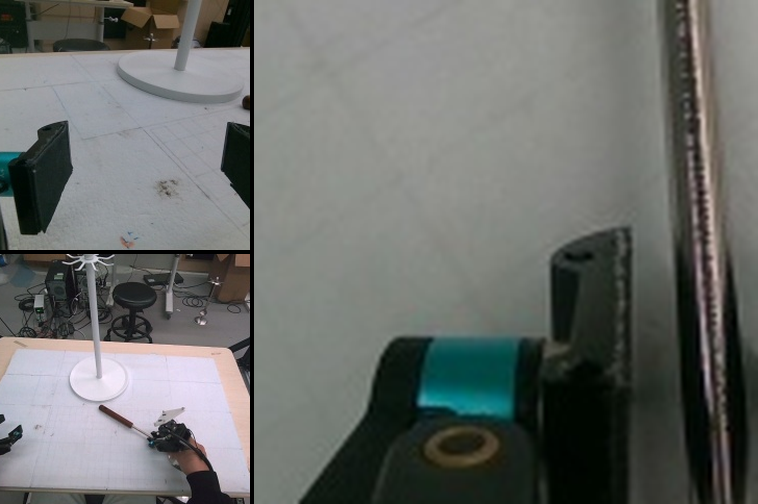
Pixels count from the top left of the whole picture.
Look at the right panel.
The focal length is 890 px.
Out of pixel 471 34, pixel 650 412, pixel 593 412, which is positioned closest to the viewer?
pixel 593 412

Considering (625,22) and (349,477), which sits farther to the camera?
(625,22)

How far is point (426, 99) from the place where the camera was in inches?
5.01

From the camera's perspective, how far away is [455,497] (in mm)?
62

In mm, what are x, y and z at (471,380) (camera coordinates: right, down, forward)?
(-3, 11, 80)

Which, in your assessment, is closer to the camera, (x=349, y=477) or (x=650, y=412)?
(x=349, y=477)

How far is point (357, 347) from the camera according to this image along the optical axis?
0.118m

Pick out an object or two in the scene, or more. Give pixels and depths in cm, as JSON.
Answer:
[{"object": "shaft", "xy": [682, 30], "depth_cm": 10.5}]

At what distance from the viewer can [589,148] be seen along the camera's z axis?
0.121 m

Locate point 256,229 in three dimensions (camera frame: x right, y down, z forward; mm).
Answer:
(-33, -3, 125)

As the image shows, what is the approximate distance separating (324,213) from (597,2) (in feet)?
0.160

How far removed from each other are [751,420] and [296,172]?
0.070 metres

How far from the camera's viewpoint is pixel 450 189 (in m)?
0.123

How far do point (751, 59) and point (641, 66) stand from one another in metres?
0.016

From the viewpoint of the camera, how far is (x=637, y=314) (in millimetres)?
109

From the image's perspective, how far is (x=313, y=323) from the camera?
12.0cm

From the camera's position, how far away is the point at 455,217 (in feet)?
0.398

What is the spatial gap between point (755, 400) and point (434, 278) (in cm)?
4.5
